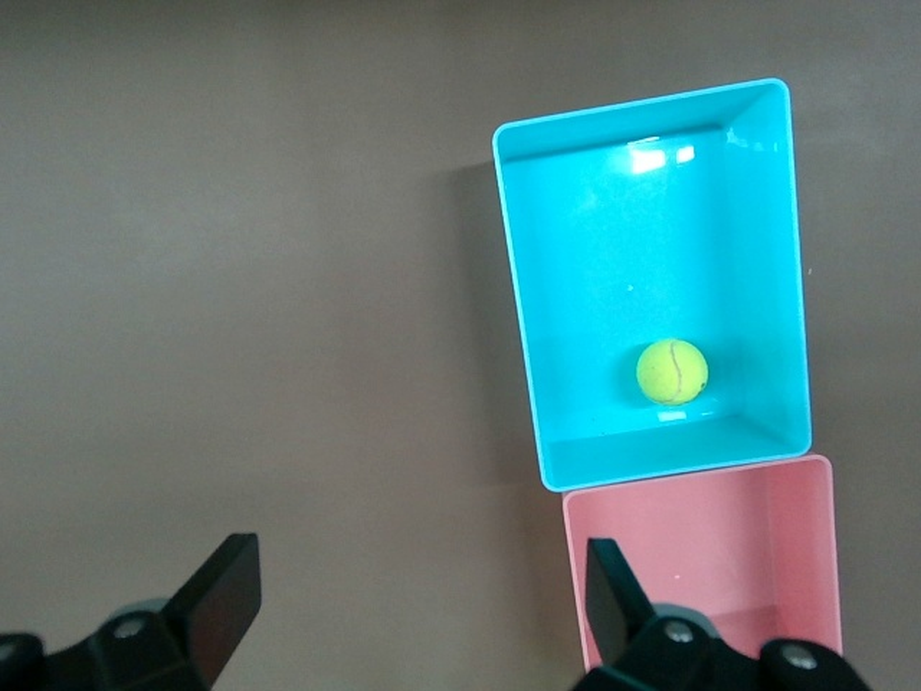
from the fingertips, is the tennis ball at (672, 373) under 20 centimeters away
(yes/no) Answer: no
